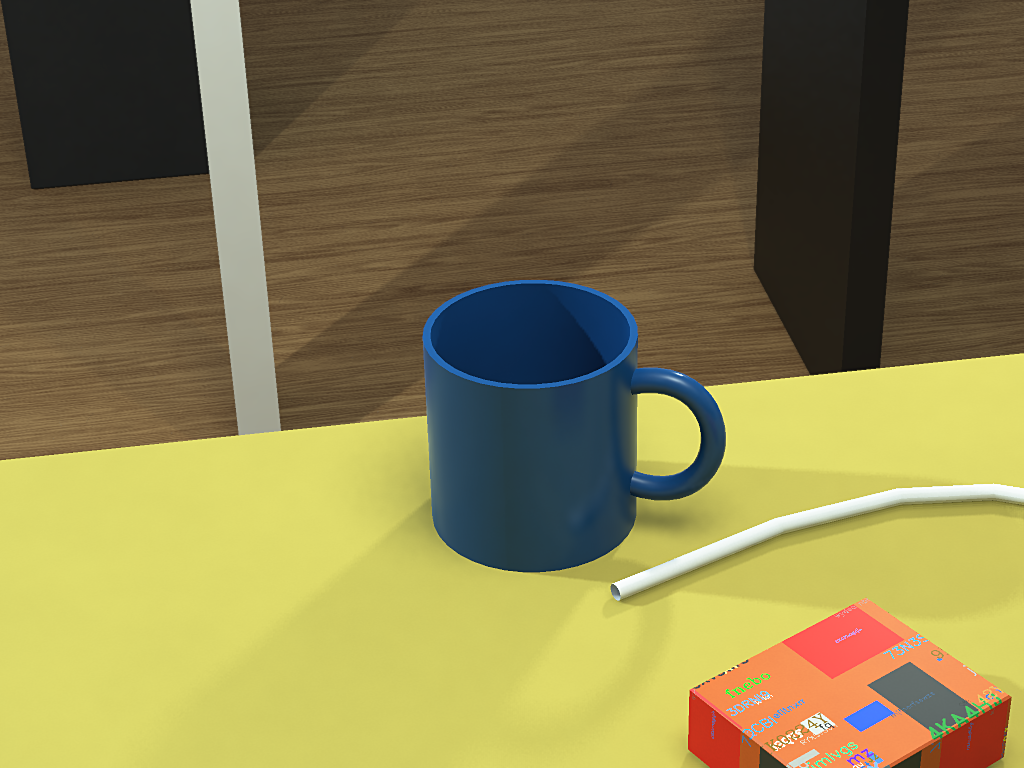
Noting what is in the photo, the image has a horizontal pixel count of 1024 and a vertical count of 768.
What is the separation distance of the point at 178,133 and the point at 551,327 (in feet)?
6.611

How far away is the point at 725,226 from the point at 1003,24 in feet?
2.655

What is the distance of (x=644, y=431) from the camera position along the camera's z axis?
909mm

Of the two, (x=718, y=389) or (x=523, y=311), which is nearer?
(x=523, y=311)

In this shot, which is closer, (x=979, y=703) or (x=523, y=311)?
(x=979, y=703)

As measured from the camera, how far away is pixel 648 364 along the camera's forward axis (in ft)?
7.828

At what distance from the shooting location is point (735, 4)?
3.312 m

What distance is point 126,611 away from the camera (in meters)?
0.810

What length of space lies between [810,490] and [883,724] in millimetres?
181

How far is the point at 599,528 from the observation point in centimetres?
82.4

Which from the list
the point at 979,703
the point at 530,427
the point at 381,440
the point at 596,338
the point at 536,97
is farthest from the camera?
the point at 536,97

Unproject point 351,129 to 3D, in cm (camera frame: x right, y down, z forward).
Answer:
(-22.6, -35.9, 294.7)

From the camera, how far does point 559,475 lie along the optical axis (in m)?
0.802

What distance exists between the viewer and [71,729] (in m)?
0.752

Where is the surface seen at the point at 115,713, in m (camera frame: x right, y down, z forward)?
(-0.144, 0.120, 0.759)

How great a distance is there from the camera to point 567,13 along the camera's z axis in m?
3.297

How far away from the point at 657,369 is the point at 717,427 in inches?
1.27
